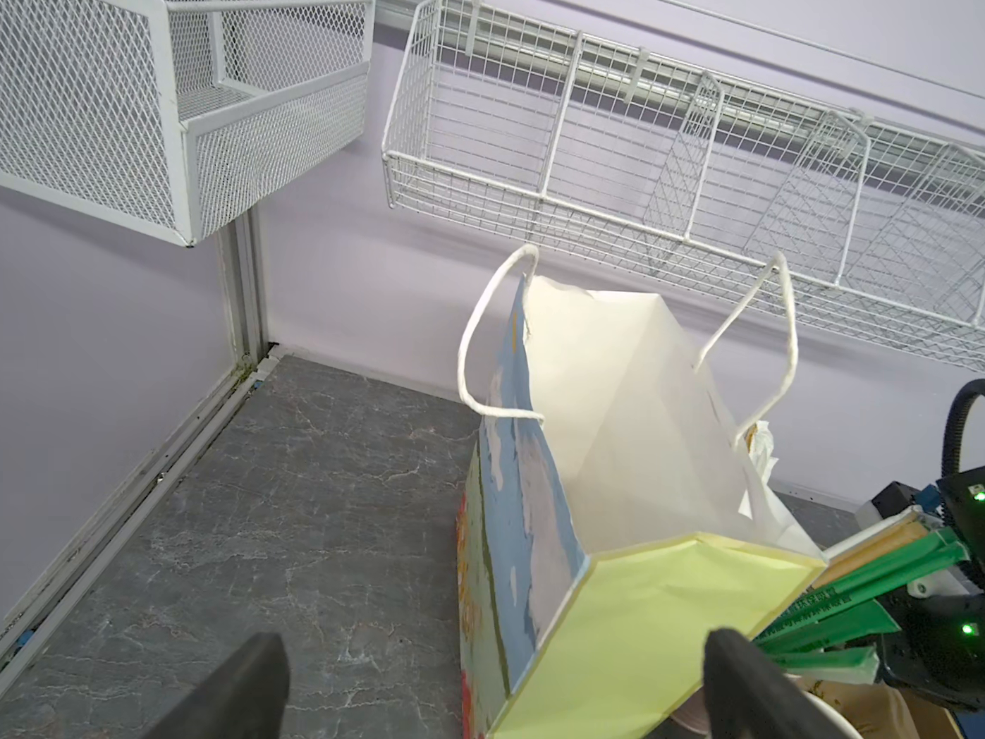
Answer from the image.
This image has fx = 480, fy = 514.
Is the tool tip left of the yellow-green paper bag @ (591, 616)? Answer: yes
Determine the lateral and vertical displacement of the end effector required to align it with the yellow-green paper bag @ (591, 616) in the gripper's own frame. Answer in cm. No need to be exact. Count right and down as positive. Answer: [5, 9]
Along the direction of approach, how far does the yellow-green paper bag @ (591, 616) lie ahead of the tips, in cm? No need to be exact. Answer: 8
